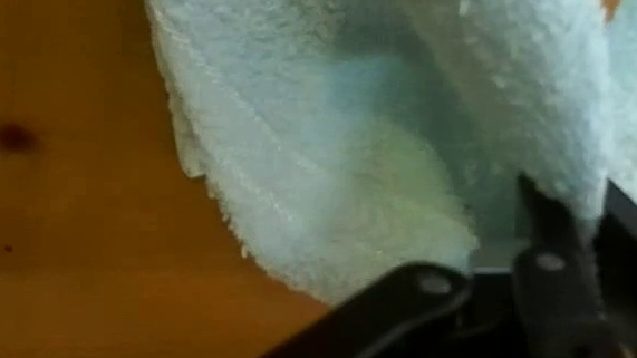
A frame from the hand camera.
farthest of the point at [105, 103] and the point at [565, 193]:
the point at [105, 103]
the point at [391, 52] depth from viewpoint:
7.5 inches
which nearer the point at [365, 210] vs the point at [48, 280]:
the point at [365, 210]
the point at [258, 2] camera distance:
7.5 inches
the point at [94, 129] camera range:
9.7 inches
